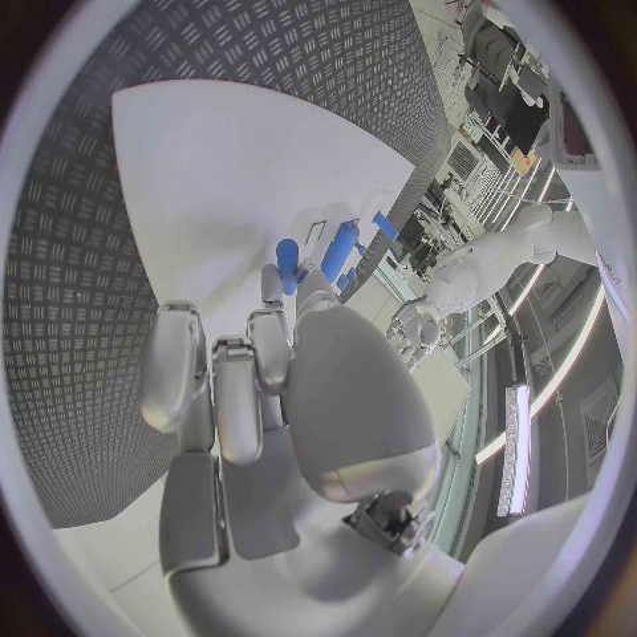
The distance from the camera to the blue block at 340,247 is 6.7 inches.
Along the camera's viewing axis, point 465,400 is 41.4 inches out.
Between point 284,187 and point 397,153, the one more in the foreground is point 284,187.
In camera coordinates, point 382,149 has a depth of 6.0 inches.
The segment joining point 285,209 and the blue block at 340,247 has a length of 2.8 inches.
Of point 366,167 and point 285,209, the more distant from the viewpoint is point 366,167.
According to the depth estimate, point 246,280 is 5.4 inches from the camera.
